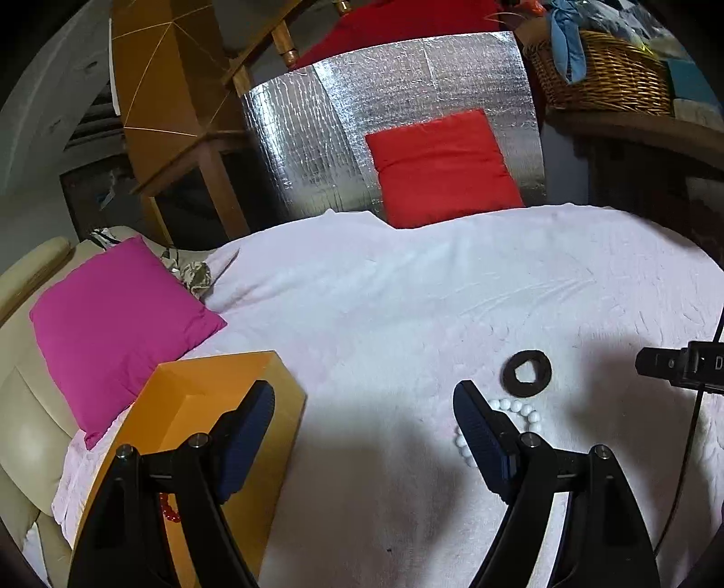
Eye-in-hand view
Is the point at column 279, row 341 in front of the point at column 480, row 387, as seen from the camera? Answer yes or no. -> no
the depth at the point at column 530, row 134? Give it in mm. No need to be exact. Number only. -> 680
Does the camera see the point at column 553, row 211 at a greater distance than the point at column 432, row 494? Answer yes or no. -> yes
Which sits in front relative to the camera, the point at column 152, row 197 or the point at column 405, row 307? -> point at column 405, row 307
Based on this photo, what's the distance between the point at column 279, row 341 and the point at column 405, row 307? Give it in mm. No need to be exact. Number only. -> 175
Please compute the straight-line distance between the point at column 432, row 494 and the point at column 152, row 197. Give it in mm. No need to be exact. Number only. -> 1182
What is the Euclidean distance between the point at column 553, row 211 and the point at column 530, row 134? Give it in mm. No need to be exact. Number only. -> 453
